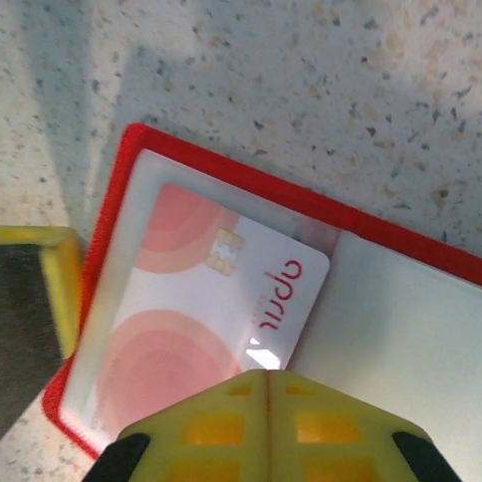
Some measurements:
**Question:** Relative to the red card holder located at (423, 256), is the camera's pointing error a rightward one?
**Answer:** no

**Question:** For the longest reach from an image edge to the red card holder located at (423, 256), should the arm enter from the right or left edge?
**Answer:** left

